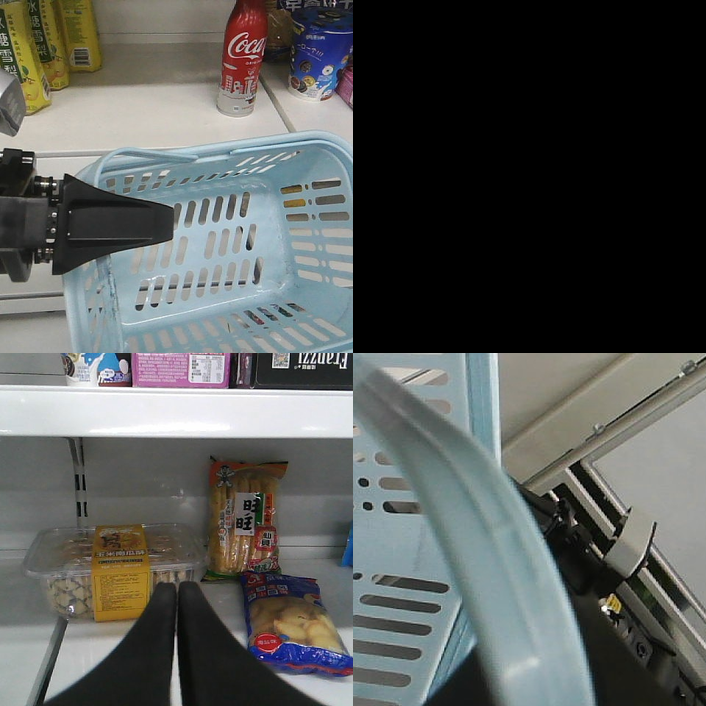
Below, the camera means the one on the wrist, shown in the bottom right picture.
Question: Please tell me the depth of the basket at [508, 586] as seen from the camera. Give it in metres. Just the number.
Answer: 0.073

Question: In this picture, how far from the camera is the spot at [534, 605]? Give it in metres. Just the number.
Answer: 0.072

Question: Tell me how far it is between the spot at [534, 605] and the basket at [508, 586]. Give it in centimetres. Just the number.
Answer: 0.4

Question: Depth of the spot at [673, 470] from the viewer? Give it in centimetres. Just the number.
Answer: 98.3

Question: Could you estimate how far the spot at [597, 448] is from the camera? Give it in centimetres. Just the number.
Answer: 101.4

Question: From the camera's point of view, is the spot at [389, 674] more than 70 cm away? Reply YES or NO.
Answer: NO

